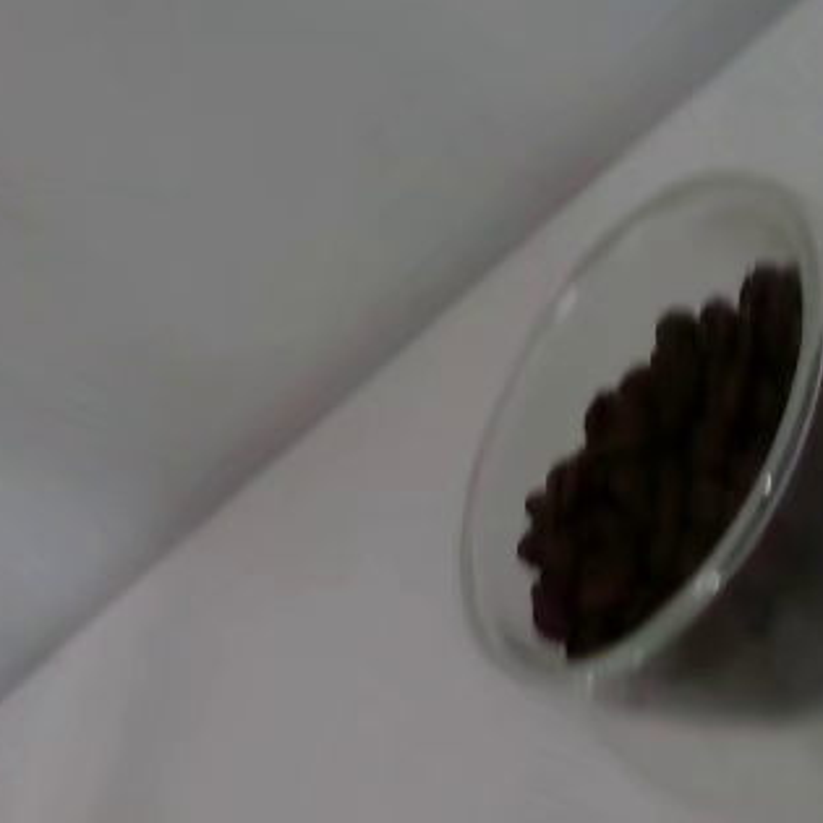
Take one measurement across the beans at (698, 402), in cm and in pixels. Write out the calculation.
Actual size ≈ 6.8 cm
Endpoints: (546, 637), (786, 269)
Apparent size = √((786 − 546)² + (637 − 269)²) = 439 px
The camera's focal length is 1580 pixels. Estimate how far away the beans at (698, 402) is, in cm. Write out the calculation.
Depth = focal length × actual size ÷ apparent size = 1580 × 6.8 ÷ 439 = 24.5 cm
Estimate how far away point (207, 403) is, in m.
0.596
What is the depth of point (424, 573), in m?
0.460
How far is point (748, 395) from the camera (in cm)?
24.1
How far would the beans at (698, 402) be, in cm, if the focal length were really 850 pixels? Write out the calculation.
Depth = focal length × actual size ÷ apparent size = 850 × 6.8 ÷ 439 = 13.2 cm
